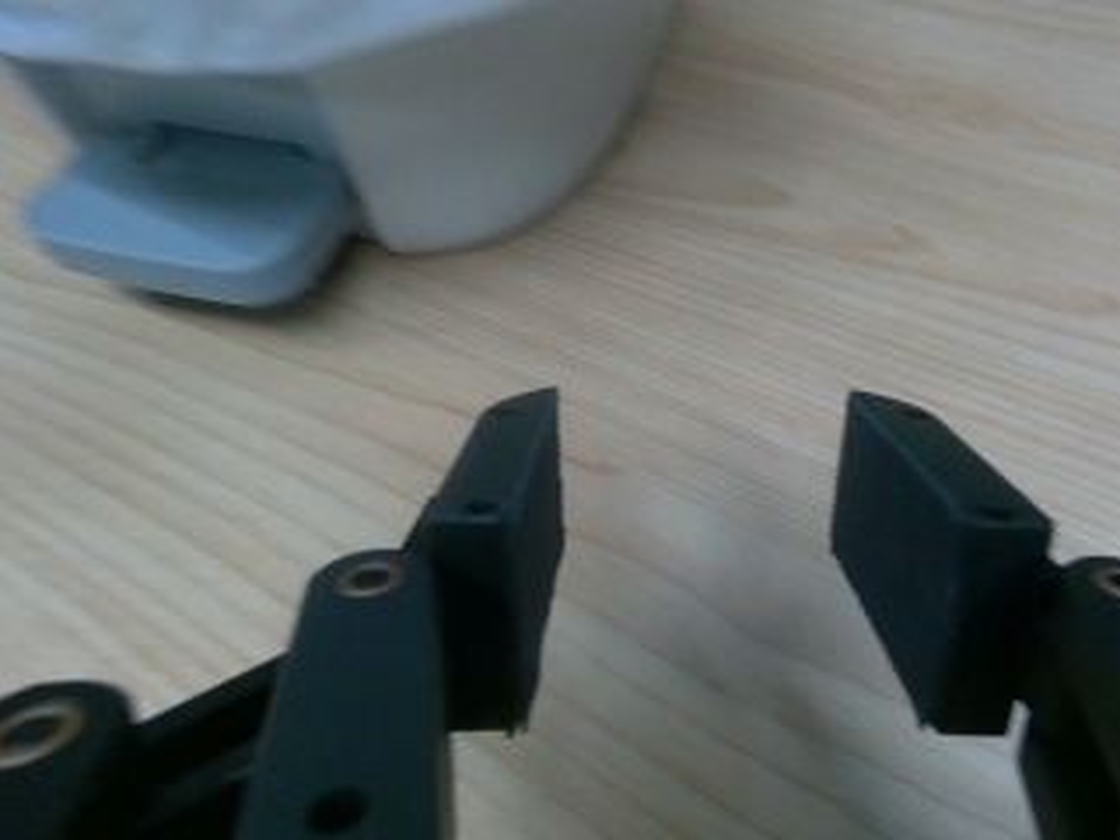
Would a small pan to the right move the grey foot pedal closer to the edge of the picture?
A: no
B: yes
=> B
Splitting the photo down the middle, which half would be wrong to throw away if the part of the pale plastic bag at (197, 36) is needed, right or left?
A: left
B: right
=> A
